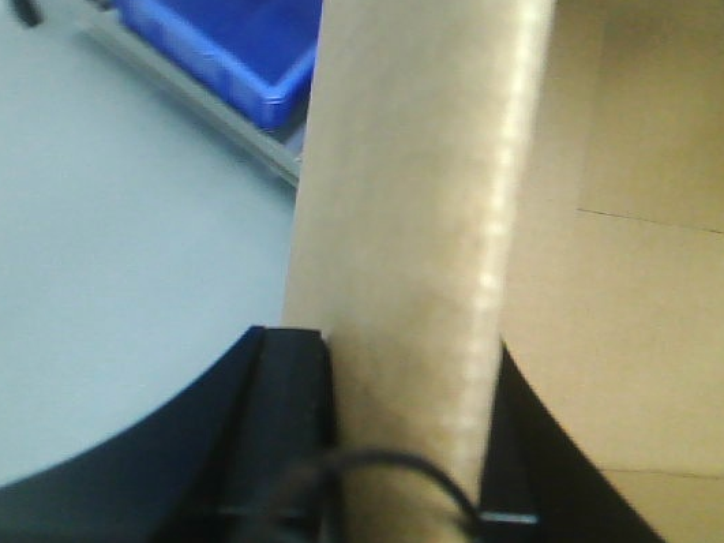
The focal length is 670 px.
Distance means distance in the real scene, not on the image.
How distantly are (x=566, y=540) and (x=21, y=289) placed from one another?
1.155 metres

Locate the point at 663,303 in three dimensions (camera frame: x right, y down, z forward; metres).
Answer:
(0.151, 0.016, 0.342)

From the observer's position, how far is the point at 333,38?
6.62 inches

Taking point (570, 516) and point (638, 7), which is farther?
point (638, 7)

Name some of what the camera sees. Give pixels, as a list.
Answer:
- thin black cable (398,461)

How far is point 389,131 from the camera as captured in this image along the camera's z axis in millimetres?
100

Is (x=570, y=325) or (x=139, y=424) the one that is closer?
(x=139, y=424)

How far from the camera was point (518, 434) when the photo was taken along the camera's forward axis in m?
0.083

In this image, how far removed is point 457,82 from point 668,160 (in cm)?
30.4

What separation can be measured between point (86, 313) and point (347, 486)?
1086mm

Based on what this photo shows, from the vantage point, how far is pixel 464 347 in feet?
0.252

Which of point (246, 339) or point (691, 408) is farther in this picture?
point (691, 408)

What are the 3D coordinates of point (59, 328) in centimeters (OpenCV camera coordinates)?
(-47.8, 8.8, 108.3)

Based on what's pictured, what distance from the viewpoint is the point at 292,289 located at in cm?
18.0

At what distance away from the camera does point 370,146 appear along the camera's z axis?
11.0cm

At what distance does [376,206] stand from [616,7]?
0.955 feet

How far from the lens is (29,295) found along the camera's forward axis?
3.542 feet

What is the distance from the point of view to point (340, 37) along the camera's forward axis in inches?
6.14
